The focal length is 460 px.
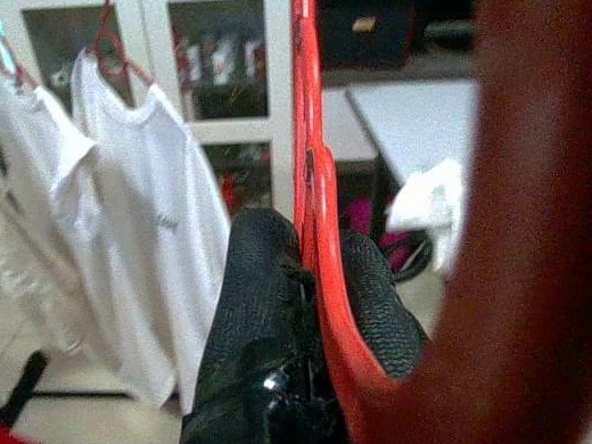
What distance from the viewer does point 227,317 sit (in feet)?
0.223

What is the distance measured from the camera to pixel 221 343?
0.066 metres

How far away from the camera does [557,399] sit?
4.6cm

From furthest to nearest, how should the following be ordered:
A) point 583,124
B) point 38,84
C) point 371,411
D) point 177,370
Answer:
1. point 177,370
2. point 38,84
3. point 371,411
4. point 583,124

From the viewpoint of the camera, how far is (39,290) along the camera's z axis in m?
0.673

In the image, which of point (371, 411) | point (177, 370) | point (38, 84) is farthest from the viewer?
point (177, 370)

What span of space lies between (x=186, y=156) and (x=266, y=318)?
51.1cm

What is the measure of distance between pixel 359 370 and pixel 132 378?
2.736ft

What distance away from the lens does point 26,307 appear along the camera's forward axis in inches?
26.71

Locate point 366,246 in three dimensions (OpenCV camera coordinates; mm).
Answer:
(12, 4, 80)

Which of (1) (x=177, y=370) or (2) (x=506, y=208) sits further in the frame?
(1) (x=177, y=370)

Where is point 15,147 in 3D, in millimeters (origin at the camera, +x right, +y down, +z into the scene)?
(-407, -108, 642)

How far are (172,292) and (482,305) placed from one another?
670mm

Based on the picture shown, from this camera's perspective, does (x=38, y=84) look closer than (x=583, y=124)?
No

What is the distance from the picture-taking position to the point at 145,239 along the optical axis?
66.6 centimetres

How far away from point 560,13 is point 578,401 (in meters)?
0.036

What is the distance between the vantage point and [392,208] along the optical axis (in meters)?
0.434

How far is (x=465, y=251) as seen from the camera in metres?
0.050

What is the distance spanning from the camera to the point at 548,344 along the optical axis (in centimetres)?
4.5

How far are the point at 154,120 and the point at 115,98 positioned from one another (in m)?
0.096

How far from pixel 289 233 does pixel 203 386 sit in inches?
1.26

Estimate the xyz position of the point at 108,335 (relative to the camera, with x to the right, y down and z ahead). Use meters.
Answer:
(-0.311, 0.187, 0.753)
